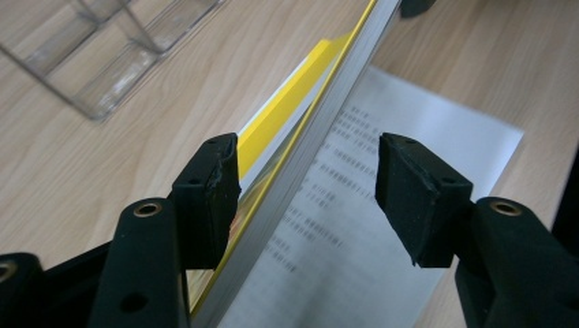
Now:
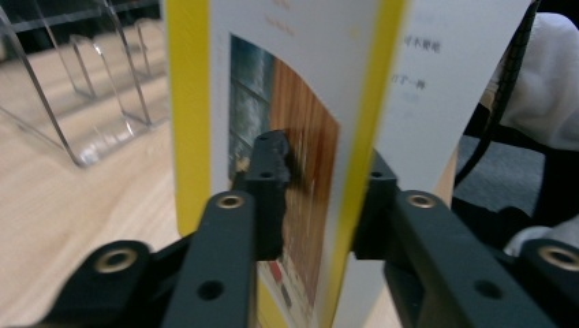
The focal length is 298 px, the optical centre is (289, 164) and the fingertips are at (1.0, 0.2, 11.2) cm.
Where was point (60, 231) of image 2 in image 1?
[93, 201]
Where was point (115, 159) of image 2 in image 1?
[131, 102]
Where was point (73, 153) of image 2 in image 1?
[83, 110]
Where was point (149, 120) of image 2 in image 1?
[156, 47]
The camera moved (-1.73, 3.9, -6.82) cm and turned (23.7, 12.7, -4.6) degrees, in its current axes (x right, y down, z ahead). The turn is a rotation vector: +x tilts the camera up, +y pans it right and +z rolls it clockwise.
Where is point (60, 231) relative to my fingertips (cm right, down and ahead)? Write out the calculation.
Match in image 1: (93, 201)
Lens distortion: small
Without the rotation = (93, 201) rotated by (-23.7, -12.7, 4.6) degrees = (-77, 341)
Shift in x = -77 − 60 = -137 px
Pixels from centre = -77 − 289 = -366 px
Depth = (focal length × move right − pixels from centre × move ahead) / shift = (298 × (-1.73) − (-366) × (-6.82)) / (-137) = (-515.54 − 2496.12) / (-137) = -3011.66 / (-137) = 22.0 cm
Right of the camera ≈ -17.1 cm
Down from the camera ≈ 5.0 cm
Offset = (right, down, depth) − fingertips = (-17.1, 5.0, 22.0) − (1.0, 0.2, 11.2) = (-18.1, 4.8, 10.8) cm
Between the fingers? no
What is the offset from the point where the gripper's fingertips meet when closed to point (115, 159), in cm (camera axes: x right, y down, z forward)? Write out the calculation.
Match in image 1: (131, 102)
Lens distortion: small
Without the rotation = (131, 102) rotated by (-23.7, -12.7, 4.6) degrees = (37, 210)
Shift in x = 37 − 115 = -78 px
Pixels from centre = 37 − 289 = -252 px
Depth = (focal length × move right − pixels from centre × move ahead) / shift = (298 × (-1.73) − (-252) × (-6.82)) / (-78) = (-515.54 − 1718.64) / (-78) = -2234.18 / (-78) = 28.6 cm
Right of the camera ≈ -16.9 cm
Down from the camera ≈ -0.5 cm
Offset = (right, down, depth) − fingertips = (-16.9, -0.5, 28.6) − (1.0, 0.2, 11.2) = (-17.9, -0.7, 17.4) cm
Between the fingers? no
